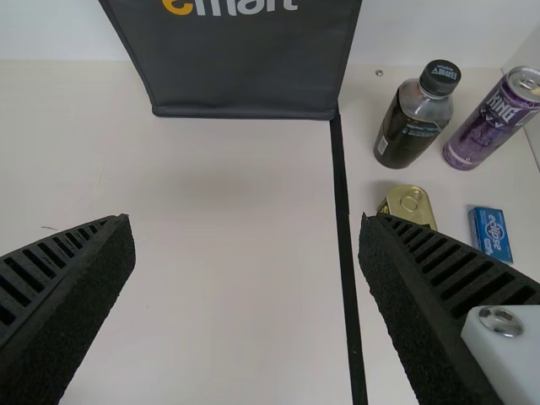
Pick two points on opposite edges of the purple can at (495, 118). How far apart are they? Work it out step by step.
True size: about 5.4 cm
Edge pixels: (479, 104), (513, 133)
Size in the image = sqrt((513 - 479)^2 + (133 - 104)^2) = 45 px
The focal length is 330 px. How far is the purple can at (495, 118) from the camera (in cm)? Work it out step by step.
Depth = focal length * true size / size in the image = 330 * 5.4 / 45 = 39.6 cm
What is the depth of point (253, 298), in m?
0.423
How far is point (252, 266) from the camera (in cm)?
44.0
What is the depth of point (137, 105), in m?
0.550
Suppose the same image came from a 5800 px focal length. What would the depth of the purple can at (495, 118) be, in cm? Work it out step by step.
Depth = focal length * true size / size in the image = 5800 * 5.4 / 45 = 696.0 cm
